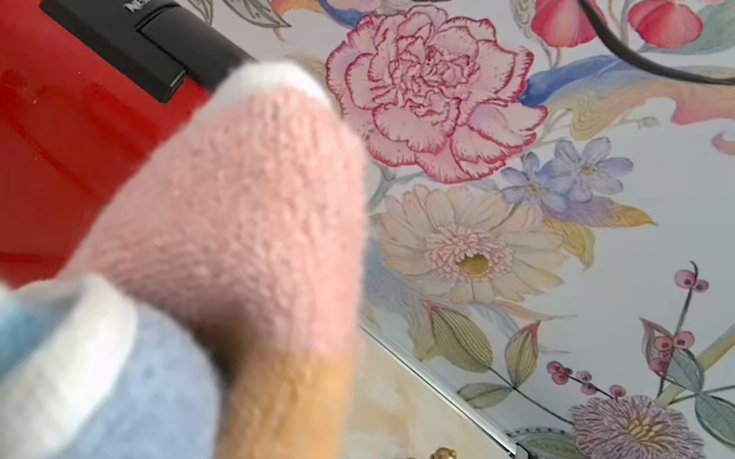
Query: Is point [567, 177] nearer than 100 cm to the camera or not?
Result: Yep
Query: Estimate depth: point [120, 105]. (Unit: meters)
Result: Somewhere near 0.235 m.
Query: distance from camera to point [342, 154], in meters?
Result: About 0.070 m from the camera.
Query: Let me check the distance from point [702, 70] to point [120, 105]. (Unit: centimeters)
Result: About 38.9 cm.
